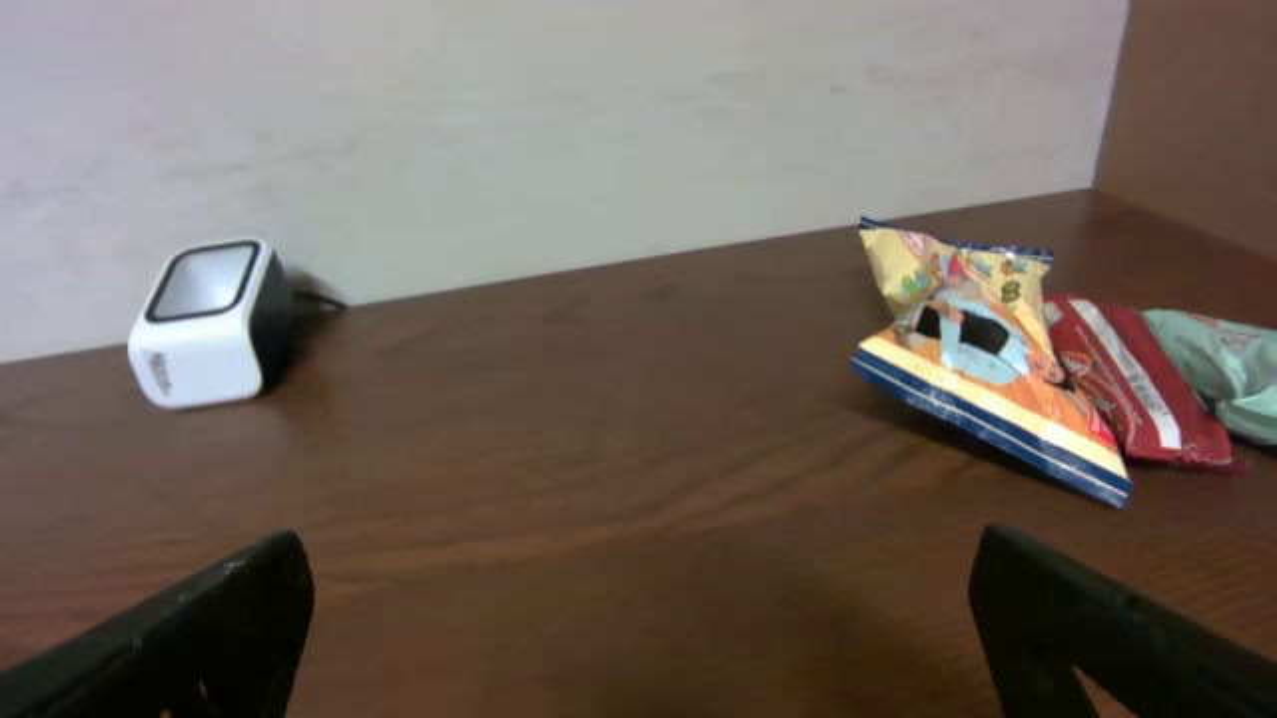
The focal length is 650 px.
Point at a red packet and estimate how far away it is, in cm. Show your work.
Position in the image: (1128, 379)
Edges: (1072, 296), (1191, 466)
Apparent span = sqrt((1191 - 1072)^2 + (466 - 296)^2) = 208 px
Actual span: about 11.8 cm
Depth = focal length * actual span / apparent span = 650 * 11.8 / 208 = 36.9 cm
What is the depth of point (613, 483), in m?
0.359
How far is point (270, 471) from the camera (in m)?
0.399
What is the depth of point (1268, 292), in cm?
44.9
